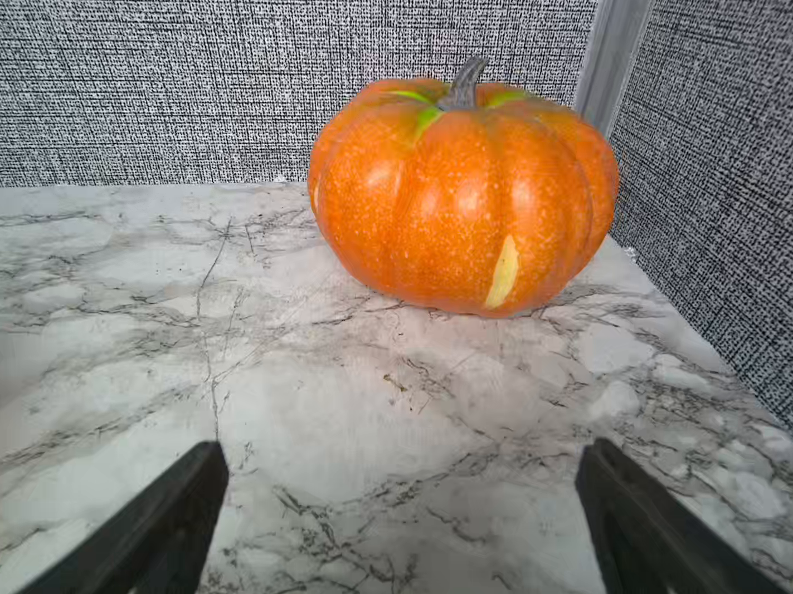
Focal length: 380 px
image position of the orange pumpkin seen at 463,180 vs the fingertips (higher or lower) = higher
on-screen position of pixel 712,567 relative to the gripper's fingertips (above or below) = below
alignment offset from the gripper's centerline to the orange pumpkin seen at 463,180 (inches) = 1.2 right / 1.2 up
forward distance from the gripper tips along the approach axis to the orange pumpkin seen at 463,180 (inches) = 5.3
